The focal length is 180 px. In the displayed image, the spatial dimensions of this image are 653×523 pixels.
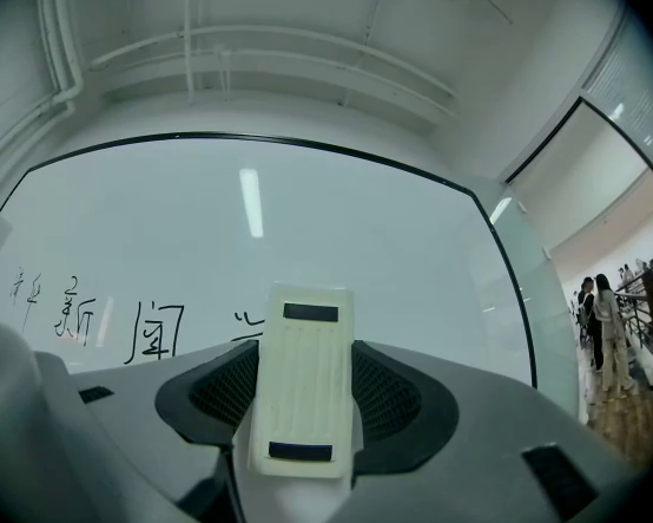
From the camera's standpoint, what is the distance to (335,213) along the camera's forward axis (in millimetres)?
184

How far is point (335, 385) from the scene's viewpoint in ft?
0.31

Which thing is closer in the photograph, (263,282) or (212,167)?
(263,282)

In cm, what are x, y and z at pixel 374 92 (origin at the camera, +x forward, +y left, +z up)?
(123.0, -47.4, 152.9)

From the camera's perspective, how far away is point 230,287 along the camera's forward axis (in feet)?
0.40

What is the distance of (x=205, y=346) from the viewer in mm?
100

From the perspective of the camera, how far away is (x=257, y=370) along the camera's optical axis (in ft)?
0.32

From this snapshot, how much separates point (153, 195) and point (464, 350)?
0.37 metres

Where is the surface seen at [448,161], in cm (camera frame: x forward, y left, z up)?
(148.8, -126.2, 99.6)

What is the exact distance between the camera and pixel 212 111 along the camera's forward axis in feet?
2.88

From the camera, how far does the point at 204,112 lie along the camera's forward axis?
85.3 centimetres

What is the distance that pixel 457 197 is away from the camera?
0.29 meters

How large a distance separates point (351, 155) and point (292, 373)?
0.930 ft

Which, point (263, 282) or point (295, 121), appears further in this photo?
point (295, 121)

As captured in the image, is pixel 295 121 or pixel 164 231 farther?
pixel 295 121

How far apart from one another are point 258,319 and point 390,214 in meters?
0.18

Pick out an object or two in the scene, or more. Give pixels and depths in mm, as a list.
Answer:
- pale cream eraser (302, 381): 93 mm

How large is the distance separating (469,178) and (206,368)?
1.98 metres
